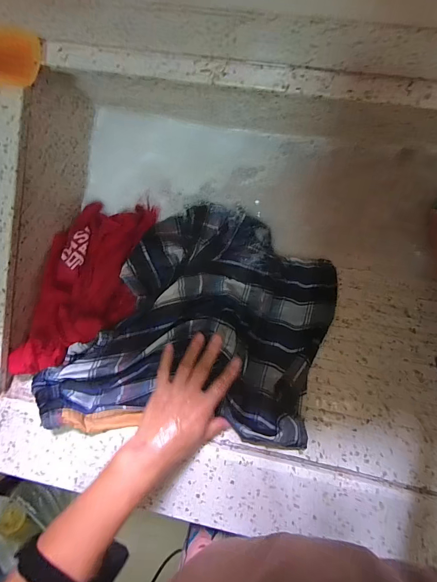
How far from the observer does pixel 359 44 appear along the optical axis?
299 millimetres

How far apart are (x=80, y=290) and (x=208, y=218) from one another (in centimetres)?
23.5

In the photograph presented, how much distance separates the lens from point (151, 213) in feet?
1.825

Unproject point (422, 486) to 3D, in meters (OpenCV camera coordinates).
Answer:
(0.251, 0.241, 0.393)

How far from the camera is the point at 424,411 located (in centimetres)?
43.1

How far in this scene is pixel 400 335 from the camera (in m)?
0.473

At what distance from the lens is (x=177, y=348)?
46.8cm

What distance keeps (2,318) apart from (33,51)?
0.330 meters

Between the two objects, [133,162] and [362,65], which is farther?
[133,162]

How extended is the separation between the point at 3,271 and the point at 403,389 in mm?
564

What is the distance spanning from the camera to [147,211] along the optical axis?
1.829 ft

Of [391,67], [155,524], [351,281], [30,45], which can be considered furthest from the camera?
[155,524]

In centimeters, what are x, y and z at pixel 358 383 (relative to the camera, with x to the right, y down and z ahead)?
(19.8, 13.1, 45.0)

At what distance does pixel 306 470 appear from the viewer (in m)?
0.399

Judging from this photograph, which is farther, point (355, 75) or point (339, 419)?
point (339, 419)

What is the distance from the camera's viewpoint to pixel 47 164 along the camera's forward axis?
46.2 centimetres

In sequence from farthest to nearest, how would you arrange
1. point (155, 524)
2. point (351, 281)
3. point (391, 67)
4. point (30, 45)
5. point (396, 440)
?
1. point (155, 524)
2. point (351, 281)
3. point (396, 440)
4. point (30, 45)
5. point (391, 67)

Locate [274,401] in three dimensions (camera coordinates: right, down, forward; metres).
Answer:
(0.078, 0.153, 0.438)

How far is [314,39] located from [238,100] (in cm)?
15.3

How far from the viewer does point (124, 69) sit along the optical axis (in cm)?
37.0

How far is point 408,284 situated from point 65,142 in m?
0.580

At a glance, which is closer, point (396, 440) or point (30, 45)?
point (30, 45)

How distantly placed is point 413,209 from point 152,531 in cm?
93.8
